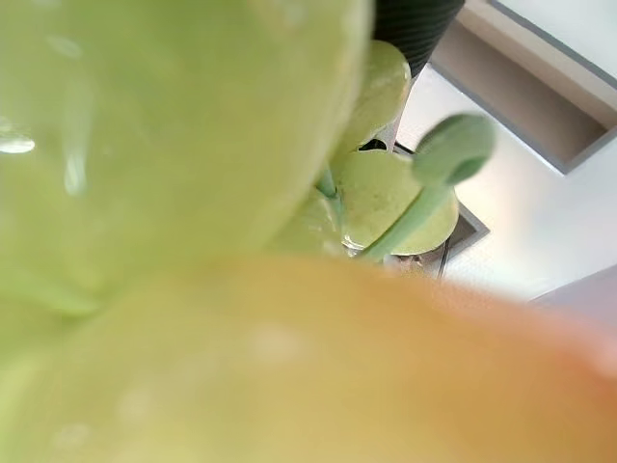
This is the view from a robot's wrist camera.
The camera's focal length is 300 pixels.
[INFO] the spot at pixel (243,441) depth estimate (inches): 2.5
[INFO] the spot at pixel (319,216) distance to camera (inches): 3.1
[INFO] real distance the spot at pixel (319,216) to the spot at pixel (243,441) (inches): 2.1
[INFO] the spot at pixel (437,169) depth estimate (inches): 3.6
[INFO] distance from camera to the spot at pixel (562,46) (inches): 41.2
